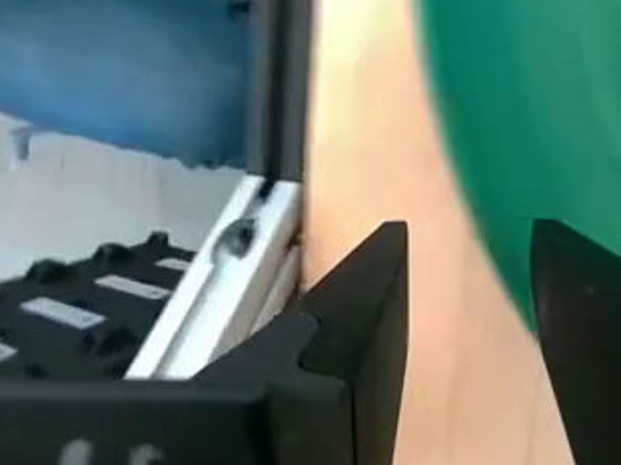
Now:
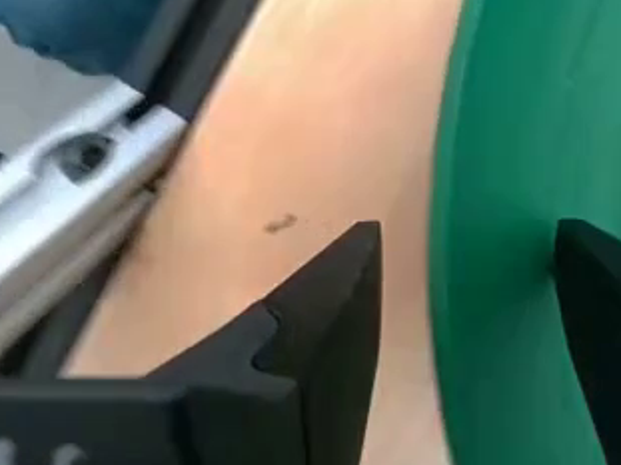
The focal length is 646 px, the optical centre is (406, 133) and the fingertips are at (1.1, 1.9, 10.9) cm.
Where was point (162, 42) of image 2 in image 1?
[260, 129]
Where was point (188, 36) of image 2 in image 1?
[277, 116]
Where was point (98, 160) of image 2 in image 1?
[251, 237]
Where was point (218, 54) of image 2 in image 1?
[299, 122]
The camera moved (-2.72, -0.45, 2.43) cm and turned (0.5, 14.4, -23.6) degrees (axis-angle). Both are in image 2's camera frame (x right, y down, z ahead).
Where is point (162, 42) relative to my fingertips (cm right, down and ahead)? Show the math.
Match in image 1: (260, 129)
Lens distortion: small
With the camera's turn undone = (260, 129) rotated by (-0.5, -14.4, 23.6) degrees = (95, 36)
Disparity in x = 95 - 162 = -67 px
Pixels from centre = 95 - 406 = -311 px
Depth = (focal length * move right - pixels from centre * move ahead) / disparity = (646 * (-2.72) - (-311) * 2.43) / (-67) = (-1757.12 - (-755.73)) / (-67) = -1001.39 / (-67) = 14.9 cm
Right of the camera = (x - centre x) * depth / focal length = (162 - 406) * 14.9 / 646 = -5.6 cm
Down from the camera = (y - centre y) * depth / focal length = (42 - 133) * 14.9 / 646 = -2.1 cm
Offset = (right, down, depth) - fingertips = (-5.6, -2.1, 14.9) - (1.1, 1.9, 10.9) = (-6.7, -4.0, 4.0) cm
If I closed now, would that point be between the fingertips? no
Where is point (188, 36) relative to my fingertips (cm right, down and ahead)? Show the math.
Match in image 1: (277, 116)
Lens distortion: small
With the camera's turn undone = (277, 116) rotated by (-0.5, -14.4, 23.6) degrees = (119, 31)
Disparity in x = 119 - 188 = -69 px
Pixels from centre = 119 - 406 = -287 px
Depth = (focal length * move right - pixels from centre * move ahead) / disparity = (646 * (-2.72) - (-287) * 2.43) / (-69) = (-1757.12 - (-697.41)) / (-69) = -1059.71 / (-69) = 15.4 cm
Right of the camera = (x - centre x) * depth / focal length = (188 - 406) * 15.4 / 646 = -5.2 cm
Down from the camera = (y - centre y) * depth / focal length = (36 - 133) * 15.4 / 646 = -2.3 cm
Offset = (right, down, depth) - fingertips = (-5.2, -2.3, 15.4) - (1.1, 1.9, 10.9) = (-6.3, -4.2, 4.5) cm
If I closed now, would that point be between the fingertips? no
